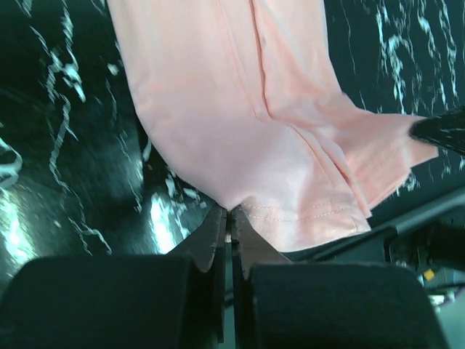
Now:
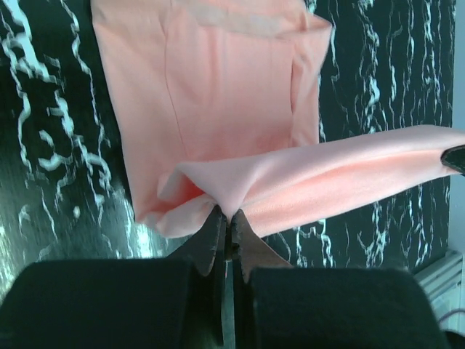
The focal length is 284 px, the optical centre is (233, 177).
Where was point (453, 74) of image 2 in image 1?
out of view
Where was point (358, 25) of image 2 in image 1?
out of view
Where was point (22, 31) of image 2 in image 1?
out of view
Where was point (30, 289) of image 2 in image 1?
on the gripper
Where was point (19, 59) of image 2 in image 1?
out of view
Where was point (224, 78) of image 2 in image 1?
out of view
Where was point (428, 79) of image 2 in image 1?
out of view
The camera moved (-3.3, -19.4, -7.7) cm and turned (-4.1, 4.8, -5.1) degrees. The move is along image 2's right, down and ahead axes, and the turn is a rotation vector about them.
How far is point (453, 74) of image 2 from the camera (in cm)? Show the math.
Match in image 1: out of view, so can't triangulate
Estimated depth ~ 56.0 cm
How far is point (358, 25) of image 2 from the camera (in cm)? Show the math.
Match in image 1: out of view, so can't triangulate
Estimated depth ~ 40.7 cm
